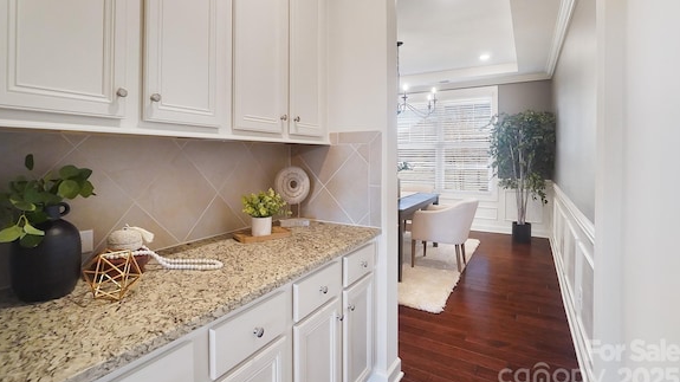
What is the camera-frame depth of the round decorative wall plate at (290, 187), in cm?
188.3
